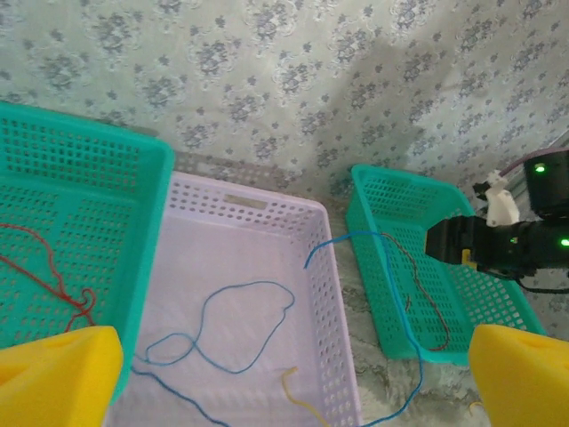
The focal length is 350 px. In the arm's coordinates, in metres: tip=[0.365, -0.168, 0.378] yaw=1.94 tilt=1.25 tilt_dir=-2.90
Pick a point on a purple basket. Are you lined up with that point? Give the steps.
Purple basket: pixel (332, 302)
Where the gripper would land if lowered straight down: below the image
Gap right in the image: about 0.166 m
Gap up in the image: about 0.203 m
Image right, in the arm's axes = (cos(yaw), sin(yaw)) = (cos(1.94), sin(1.94)) = (-0.361, 0.933)
Image up, in the arm's axes = (-sin(yaw), cos(yaw)) = (-0.933, -0.361)
Move = gap right * image right + gap up * image up = 0.166 * (-0.361, 0.933) + 0.203 * (-0.933, -0.361) = (-0.249, 0.082) m
Goal = tip + move = (0.365, -0.168) + (-0.249, 0.082) = (0.116, -0.086) m
Length of the move = sqrt((-0.249)^2 + 0.082^2) = 0.262 m
Lined up (within 0.02 m)? 0.262 >= 0.02, so no
